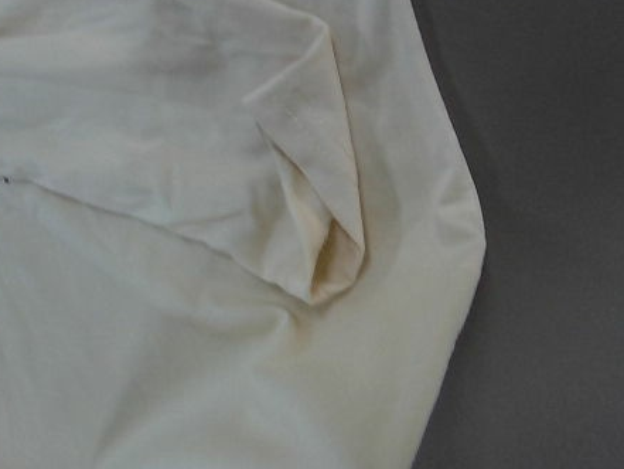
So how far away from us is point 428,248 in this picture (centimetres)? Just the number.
23.6

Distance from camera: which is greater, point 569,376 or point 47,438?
point 47,438

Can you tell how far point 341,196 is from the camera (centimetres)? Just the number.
24.4

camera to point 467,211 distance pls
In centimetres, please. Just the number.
23.1

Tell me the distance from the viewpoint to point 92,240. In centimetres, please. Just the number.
28.7

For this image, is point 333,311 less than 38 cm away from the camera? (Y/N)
Y.

